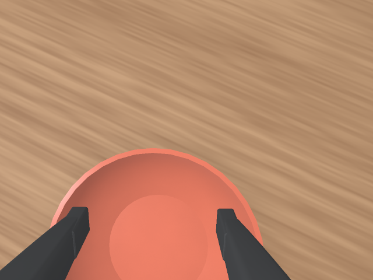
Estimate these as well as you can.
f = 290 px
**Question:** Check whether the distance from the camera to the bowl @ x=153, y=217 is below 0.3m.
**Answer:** Yes.

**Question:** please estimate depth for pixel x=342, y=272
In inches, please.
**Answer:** 7.9

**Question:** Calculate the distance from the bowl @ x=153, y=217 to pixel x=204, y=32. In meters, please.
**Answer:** 0.145

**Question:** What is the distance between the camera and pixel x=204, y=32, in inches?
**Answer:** 8.8

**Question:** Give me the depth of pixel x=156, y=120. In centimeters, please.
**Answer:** 21.4

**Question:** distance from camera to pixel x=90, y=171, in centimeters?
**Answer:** 17.4

